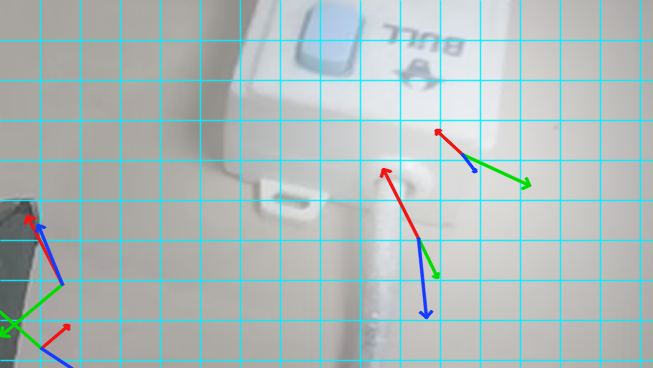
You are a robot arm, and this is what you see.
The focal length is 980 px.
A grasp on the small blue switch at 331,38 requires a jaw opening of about 13mm.
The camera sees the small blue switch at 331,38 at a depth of 208mm.
